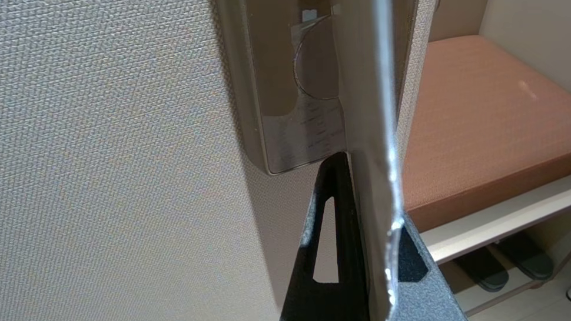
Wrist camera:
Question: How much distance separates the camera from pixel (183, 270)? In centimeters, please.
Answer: ~23.4 centimeters

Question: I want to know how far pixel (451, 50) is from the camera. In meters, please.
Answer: ~0.897 meters

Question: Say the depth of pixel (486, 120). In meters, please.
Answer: ~0.703 meters

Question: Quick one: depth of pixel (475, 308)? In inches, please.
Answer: ~35.0 inches

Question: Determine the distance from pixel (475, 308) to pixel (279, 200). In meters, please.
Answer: ~0.882 meters

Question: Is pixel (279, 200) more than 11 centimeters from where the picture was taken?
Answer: yes

